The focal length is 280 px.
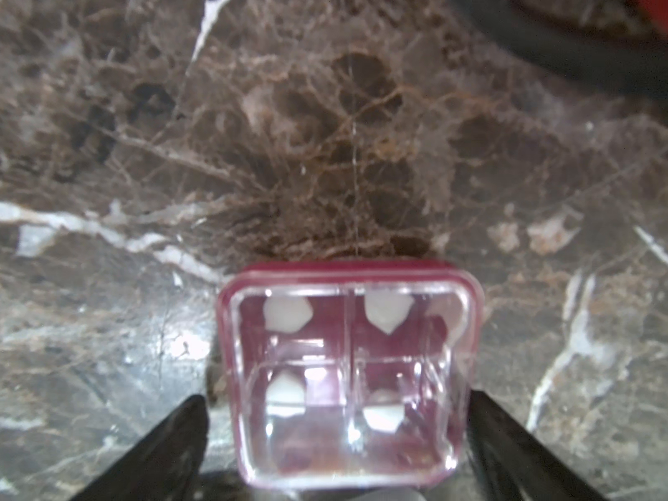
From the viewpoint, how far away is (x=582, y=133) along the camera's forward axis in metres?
0.078

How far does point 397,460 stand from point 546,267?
76mm

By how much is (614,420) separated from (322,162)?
14.4 cm

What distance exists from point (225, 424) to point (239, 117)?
0.099 metres

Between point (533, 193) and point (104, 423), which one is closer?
point (533, 193)

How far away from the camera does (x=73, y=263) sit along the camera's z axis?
0.086 m

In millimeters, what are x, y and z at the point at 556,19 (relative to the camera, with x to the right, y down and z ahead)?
(57, -55, 70)

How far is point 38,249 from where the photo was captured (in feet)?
0.276

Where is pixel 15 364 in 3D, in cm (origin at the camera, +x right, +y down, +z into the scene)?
(-10.7, 3.6, 9.5)

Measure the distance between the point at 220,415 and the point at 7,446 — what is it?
0.262 feet

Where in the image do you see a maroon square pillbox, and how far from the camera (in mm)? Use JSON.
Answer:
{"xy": [348, 377], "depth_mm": 92}

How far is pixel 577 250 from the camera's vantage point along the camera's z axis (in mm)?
88

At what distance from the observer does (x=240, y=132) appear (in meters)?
0.076

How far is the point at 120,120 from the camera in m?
0.075

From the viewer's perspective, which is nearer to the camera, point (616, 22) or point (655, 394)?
point (616, 22)

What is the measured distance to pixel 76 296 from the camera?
0.291 ft

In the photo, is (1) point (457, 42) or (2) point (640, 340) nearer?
(1) point (457, 42)

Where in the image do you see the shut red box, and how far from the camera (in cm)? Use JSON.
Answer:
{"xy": [348, 347], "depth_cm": 8.9}

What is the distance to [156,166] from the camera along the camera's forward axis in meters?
0.078
